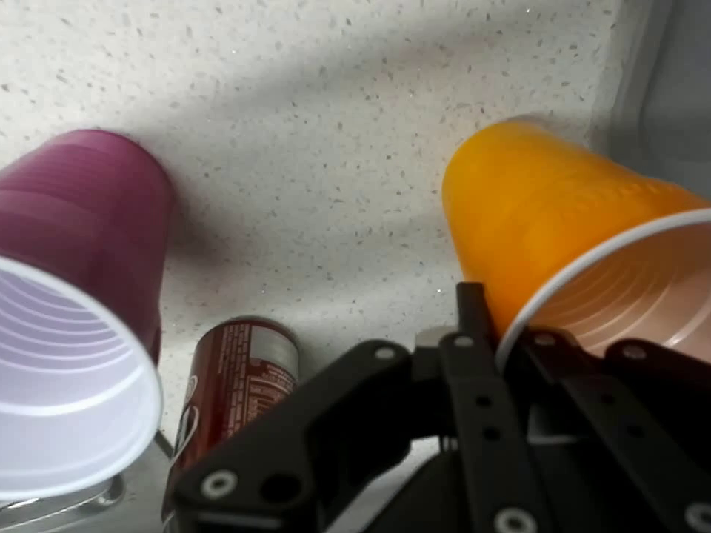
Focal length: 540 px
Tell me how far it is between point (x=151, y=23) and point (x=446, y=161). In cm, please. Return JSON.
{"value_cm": 13.5}
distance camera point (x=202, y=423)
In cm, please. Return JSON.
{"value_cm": 23.8}
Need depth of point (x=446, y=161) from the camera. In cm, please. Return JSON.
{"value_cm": 25.2}
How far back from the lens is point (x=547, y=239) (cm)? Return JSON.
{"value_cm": 13.9}
